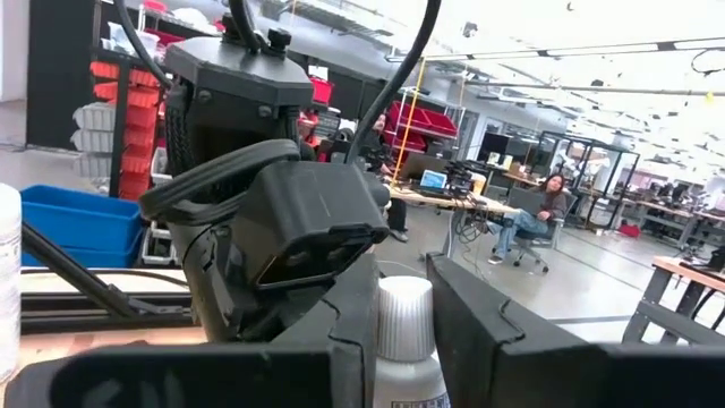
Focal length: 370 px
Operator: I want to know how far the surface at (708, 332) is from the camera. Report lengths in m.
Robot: 2.06 metres.
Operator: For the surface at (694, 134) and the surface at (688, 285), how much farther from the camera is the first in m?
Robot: 2.35 metres.
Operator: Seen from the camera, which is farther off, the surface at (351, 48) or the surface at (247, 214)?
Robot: The surface at (351, 48).
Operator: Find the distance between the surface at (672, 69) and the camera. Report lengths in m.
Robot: 4.41 metres.
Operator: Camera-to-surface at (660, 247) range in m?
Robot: 5.10 metres.
